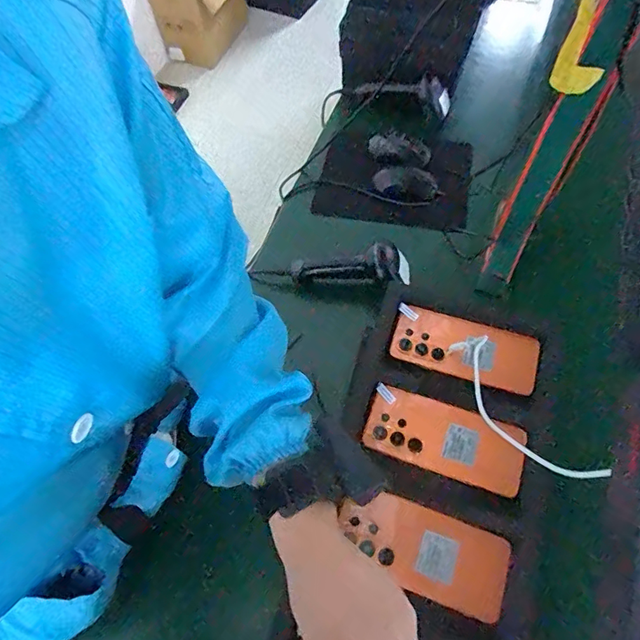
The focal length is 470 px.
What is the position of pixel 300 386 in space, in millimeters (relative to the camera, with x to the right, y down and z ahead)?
(-15, 52, 365)

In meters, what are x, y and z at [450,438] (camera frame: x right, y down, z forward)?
(0.145, 0.131, 0.523)

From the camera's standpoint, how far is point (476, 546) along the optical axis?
468 mm

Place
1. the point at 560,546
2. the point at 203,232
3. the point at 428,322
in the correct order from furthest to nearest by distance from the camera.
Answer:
the point at 428,322, the point at 560,546, the point at 203,232

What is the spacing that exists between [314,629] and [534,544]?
0.862 ft

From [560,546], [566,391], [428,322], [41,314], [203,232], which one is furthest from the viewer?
[428,322]

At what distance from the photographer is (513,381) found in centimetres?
55.0

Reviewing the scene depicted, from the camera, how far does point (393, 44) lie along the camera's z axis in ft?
2.732

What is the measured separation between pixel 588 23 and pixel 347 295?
0.401m

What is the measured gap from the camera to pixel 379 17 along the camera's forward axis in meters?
0.832

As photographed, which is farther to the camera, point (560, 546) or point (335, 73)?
point (335, 73)

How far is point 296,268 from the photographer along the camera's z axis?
0.706 meters

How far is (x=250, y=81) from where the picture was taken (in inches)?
86.03

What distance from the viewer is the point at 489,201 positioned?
75.8cm

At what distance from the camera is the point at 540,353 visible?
54.9 centimetres

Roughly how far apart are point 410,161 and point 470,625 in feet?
2.181

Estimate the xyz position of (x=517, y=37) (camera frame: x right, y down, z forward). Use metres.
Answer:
(0.437, -0.625, 1.040)

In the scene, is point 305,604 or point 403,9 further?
point 403,9

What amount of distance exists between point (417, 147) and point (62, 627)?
0.801m

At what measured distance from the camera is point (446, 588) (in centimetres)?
45.8

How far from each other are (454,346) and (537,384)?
101 mm

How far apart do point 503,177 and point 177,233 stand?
0.636 m

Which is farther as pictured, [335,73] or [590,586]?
[335,73]
